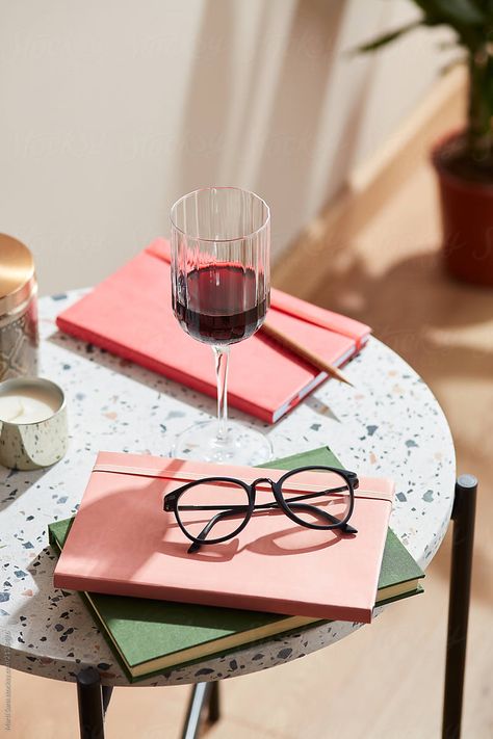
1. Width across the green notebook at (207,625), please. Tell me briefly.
12.7 centimeters, roughly.
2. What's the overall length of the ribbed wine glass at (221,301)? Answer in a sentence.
It comes to about 19.8 centimeters.
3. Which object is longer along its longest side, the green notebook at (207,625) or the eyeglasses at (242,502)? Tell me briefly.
the green notebook
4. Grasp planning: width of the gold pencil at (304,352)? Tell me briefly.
Around 0.8 centimeters across.
